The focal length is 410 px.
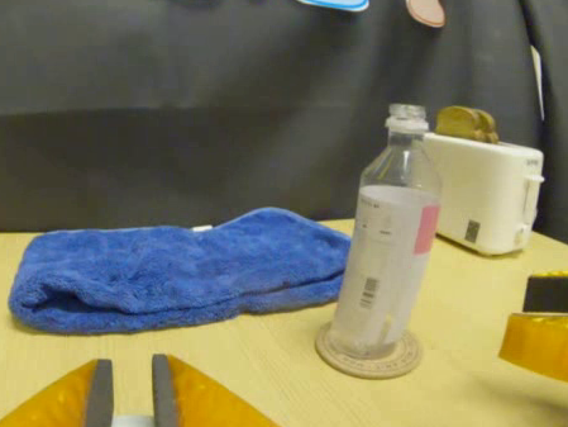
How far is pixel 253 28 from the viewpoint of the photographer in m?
0.559

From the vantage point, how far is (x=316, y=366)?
0.308 m

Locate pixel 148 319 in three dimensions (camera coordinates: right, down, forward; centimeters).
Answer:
(-11.1, 10.7, 32.6)

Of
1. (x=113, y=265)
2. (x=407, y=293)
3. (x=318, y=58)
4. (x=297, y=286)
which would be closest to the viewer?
(x=407, y=293)

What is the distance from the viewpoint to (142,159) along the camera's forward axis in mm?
537

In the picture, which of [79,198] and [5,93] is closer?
[5,93]

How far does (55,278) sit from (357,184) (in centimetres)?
54.9

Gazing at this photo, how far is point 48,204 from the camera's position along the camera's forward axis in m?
0.494

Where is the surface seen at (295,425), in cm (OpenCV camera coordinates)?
(2.1, 15.6, 23.8)

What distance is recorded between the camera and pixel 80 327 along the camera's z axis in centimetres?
29.7

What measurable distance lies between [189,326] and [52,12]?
48.1 centimetres

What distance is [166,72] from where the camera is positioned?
1.693 ft

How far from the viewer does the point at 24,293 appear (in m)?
0.280

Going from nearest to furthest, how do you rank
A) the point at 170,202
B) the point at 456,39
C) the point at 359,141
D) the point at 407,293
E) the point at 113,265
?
the point at 407,293, the point at 113,265, the point at 170,202, the point at 359,141, the point at 456,39

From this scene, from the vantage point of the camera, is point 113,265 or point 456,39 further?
point 456,39

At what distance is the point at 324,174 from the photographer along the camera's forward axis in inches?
27.02

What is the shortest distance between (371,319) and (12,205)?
0.486 m

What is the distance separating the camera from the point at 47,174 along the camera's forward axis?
479mm

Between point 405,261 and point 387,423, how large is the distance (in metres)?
0.128

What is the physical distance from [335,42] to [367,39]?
0.070 metres

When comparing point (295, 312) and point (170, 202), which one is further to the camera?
point (170, 202)

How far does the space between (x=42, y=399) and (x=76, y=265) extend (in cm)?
28.7

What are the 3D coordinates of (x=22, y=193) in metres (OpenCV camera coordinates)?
(-0.356, -0.029, 0.469)
